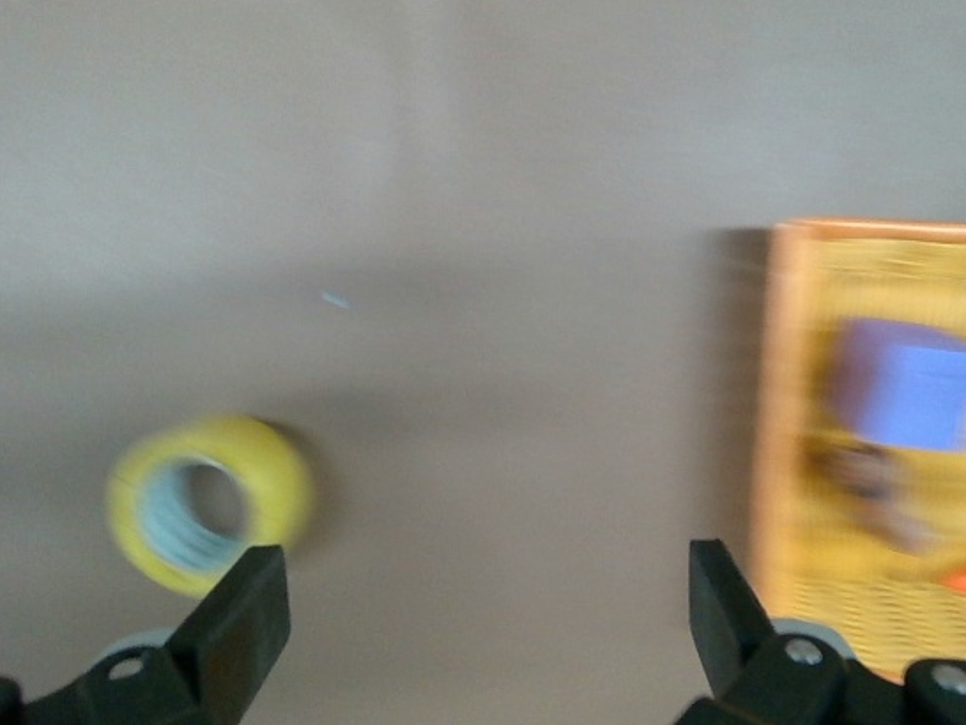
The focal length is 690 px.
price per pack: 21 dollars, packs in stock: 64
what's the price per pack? 21 dollars
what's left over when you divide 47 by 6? 5 left over
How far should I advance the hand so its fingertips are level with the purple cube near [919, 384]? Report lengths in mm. approximately 226 mm
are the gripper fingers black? yes, they're black
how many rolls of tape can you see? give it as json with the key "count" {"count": 1}
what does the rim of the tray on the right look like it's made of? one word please wood
